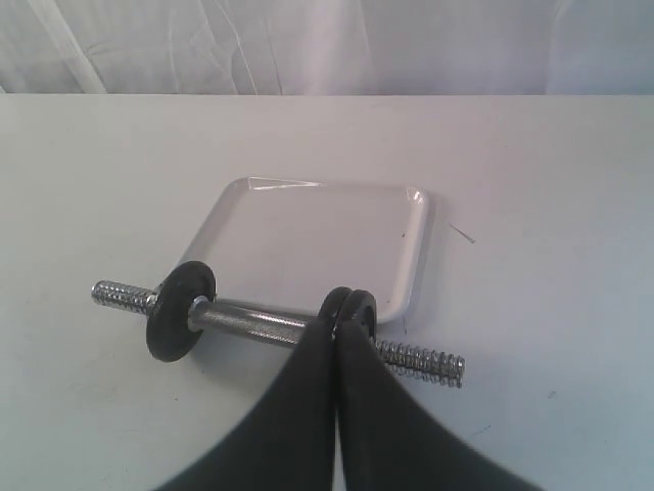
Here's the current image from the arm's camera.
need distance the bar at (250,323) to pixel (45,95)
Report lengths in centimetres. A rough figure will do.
Approximately 76 centimetres
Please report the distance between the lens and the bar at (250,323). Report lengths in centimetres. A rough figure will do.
Approximately 44 centimetres
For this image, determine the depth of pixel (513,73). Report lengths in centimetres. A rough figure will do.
Approximately 69 centimetres
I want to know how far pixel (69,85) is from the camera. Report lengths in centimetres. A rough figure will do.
Approximately 95 centimetres
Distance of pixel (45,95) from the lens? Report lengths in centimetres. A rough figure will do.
Approximately 95 centimetres
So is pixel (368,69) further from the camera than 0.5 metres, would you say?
Yep
